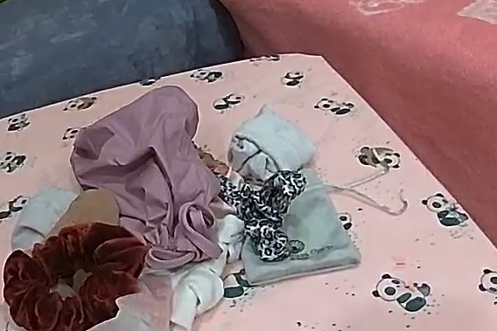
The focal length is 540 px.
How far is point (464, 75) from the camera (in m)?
0.469
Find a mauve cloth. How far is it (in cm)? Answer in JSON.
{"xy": [140, 155], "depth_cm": 35.4}
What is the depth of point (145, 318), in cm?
30.2
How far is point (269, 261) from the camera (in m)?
0.351
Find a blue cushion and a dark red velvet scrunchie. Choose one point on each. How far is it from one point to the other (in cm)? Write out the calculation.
Blue cushion: at (87, 33), depth ≈ 76.2 cm
Dark red velvet scrunchie: at (110, 258), depth ≈ 30.7 cm
Difference in the image plane ≈ 32.5 cm
Depth difference = 76.2 - 30.7 = 45.5 cm
Straight-line distance = √(difference in the image plane² + depth difference²) = √(32.5² + 45.5²) = 55.9 cm
